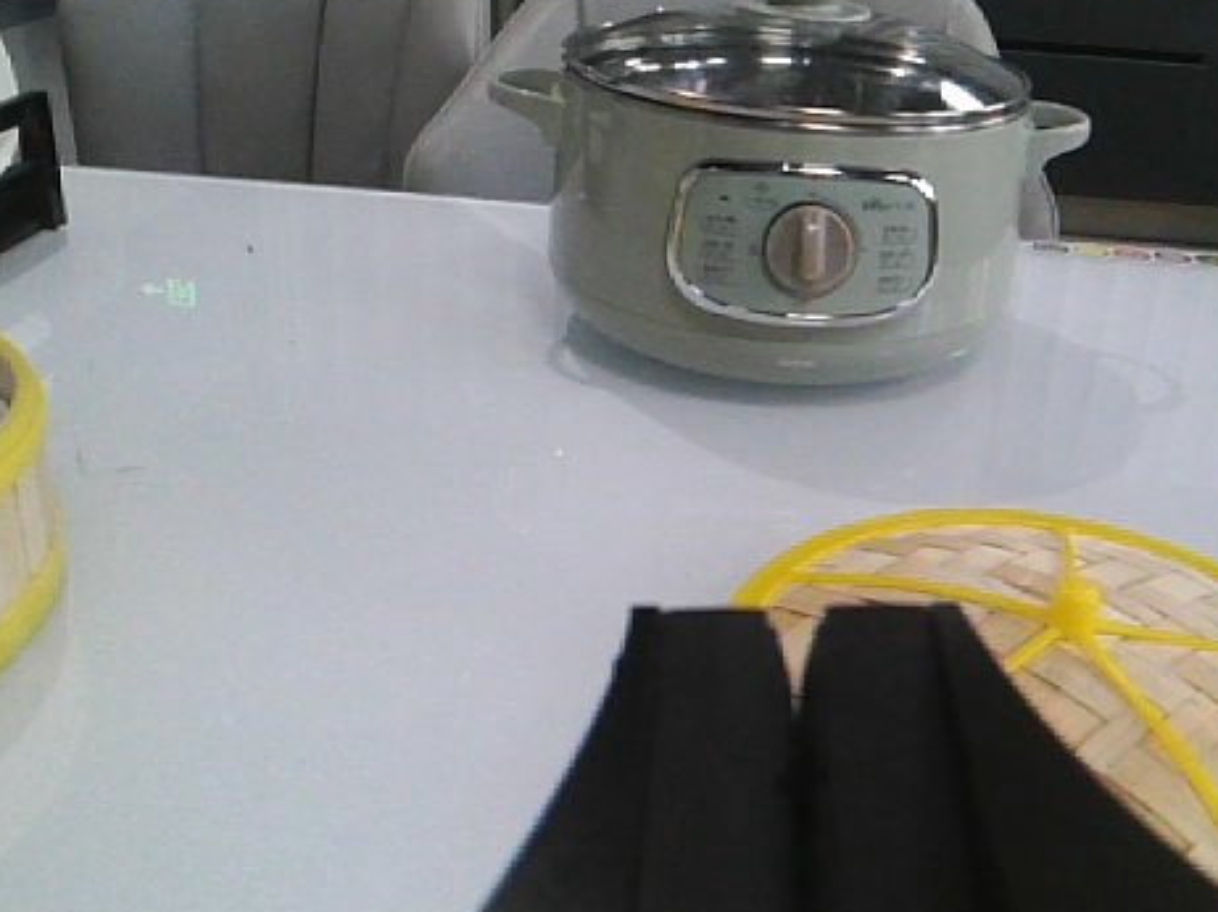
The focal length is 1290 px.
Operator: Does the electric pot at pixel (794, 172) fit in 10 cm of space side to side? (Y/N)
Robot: N
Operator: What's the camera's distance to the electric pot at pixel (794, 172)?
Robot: 560 mm
